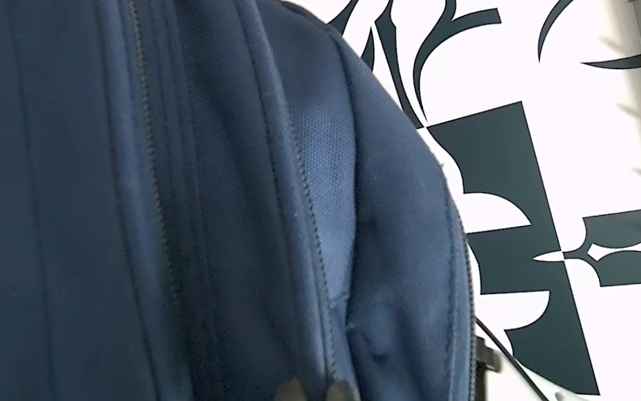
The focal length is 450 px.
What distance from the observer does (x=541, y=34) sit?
559 millimetres

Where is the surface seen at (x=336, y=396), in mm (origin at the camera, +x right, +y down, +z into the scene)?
(3, 34, 87)

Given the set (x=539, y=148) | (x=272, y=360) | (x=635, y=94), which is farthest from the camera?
(x=539, y=148)

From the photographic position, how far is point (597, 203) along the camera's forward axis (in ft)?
1.954

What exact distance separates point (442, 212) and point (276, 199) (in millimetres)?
52

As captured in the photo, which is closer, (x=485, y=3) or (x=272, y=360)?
(x=272, y=360)

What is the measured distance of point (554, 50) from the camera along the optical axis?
0.558m

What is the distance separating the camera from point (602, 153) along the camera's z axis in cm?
57.3

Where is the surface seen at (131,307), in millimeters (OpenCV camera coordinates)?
(-39, 20, 93)

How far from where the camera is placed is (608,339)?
648 mm

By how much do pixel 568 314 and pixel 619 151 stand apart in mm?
231

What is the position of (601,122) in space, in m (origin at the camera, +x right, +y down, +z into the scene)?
(0.350, -0.094, 0.562)

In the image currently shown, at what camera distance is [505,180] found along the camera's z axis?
64.0cm

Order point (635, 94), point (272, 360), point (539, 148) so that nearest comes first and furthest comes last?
point (272, 360)
point (635, 94)
point (539, 148)

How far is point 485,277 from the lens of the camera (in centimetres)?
70.4

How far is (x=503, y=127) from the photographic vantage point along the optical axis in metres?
0.618

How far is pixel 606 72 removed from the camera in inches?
21.30

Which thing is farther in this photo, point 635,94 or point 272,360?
point 635,94

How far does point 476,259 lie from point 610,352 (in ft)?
0.676

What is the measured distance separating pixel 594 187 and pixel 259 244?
24.27 inches

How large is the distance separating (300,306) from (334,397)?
0.055 ft

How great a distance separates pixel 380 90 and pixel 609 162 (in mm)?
564
